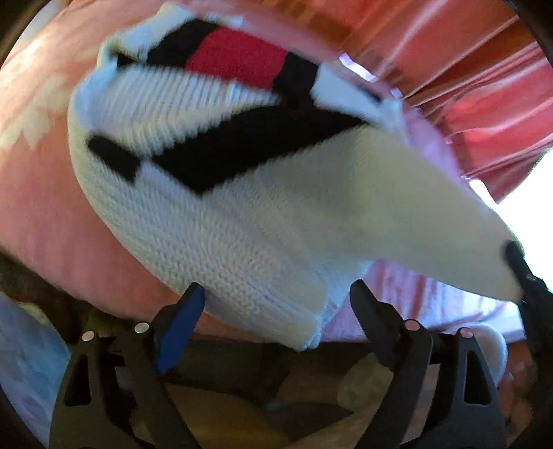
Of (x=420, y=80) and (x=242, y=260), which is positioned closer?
(x=242, y=260)

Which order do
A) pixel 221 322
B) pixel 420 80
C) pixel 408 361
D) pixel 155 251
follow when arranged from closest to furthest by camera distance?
1. pixel 408 361
2. pixel 155 251
3. pixel 221 322
4. pixel 420 80

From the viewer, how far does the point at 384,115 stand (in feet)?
1.00

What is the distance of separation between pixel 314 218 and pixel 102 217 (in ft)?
0.49

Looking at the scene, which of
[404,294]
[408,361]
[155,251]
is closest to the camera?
[408,361]

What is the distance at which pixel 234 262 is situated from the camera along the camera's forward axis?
0.13 metres

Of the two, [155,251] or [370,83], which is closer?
[155,251]

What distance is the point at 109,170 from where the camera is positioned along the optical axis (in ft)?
0.34

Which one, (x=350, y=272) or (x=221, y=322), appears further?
(x=350, y=272)

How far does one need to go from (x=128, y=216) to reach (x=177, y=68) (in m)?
0.15

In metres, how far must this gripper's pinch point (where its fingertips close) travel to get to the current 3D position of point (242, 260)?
0.03

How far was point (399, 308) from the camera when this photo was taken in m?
0.22

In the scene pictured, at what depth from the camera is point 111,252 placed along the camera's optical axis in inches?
4.39

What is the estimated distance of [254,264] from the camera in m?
0.13

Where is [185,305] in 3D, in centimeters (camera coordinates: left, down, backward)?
(4.0, 3.5, -8.5)

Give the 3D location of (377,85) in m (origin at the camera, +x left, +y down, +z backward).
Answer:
(-0.262, -0.368, -0.418)

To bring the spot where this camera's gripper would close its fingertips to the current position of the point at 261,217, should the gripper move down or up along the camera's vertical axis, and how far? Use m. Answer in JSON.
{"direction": "up", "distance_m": 0.042}

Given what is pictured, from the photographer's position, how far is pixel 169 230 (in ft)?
0.39

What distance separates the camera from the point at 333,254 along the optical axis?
0.16m

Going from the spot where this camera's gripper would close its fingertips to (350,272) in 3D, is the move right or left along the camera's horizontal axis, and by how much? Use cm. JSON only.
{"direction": "right", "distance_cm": 6.3}

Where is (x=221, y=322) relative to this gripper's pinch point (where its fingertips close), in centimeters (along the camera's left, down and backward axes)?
(3.7, 3.0, -0.4)

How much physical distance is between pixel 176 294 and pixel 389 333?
0.405 feet

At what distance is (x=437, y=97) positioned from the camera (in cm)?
42.9

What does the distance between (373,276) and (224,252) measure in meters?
0.16

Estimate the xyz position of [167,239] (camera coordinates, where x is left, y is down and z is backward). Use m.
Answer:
(0.064, 0.007, -0.116)

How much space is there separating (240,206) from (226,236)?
24mm

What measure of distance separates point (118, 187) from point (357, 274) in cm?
19.6
